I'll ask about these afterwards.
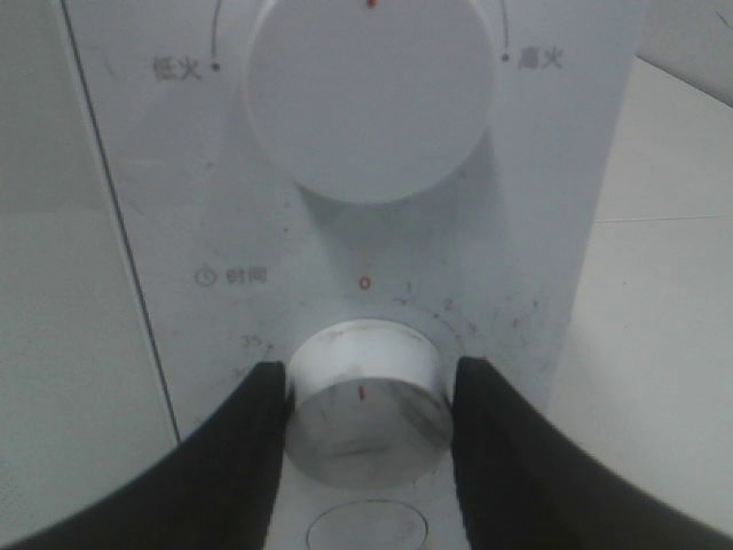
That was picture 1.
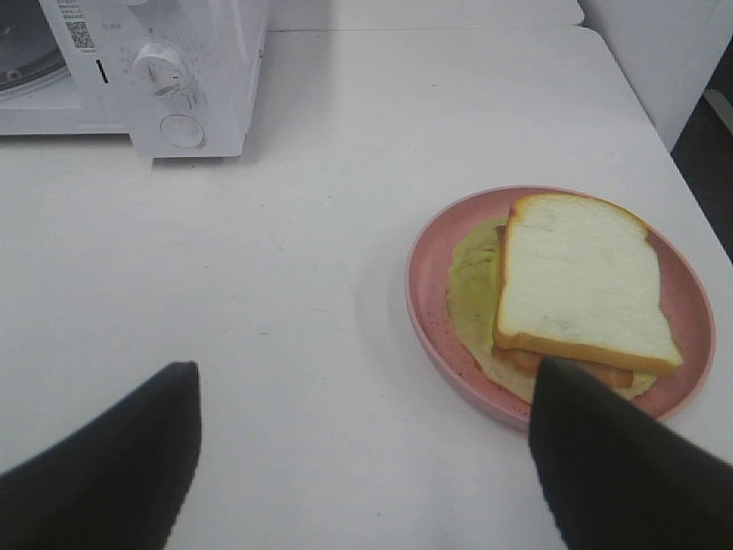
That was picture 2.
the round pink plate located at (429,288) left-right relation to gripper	Right
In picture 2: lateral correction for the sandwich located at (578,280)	Right
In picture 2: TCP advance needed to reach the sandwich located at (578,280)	10 inches
